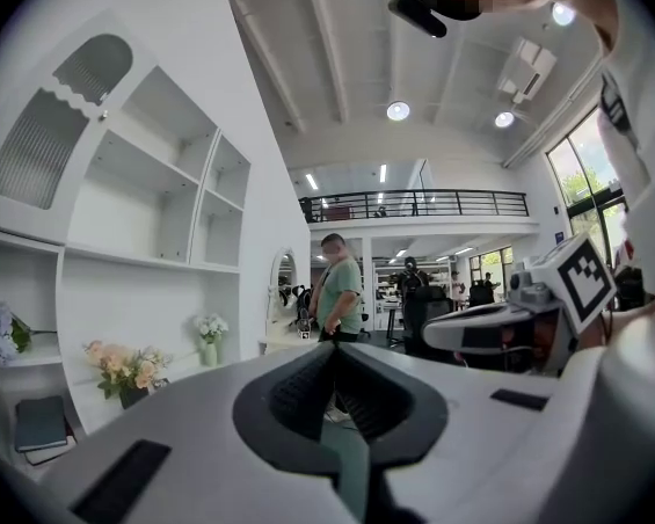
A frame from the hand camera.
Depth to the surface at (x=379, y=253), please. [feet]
18.2
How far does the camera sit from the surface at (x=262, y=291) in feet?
4.8
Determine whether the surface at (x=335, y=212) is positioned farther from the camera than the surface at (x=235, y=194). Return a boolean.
True
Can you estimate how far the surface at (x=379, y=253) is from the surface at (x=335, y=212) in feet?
6.6
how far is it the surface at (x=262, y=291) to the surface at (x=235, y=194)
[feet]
2.8
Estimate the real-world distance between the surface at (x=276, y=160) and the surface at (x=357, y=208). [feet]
11.0
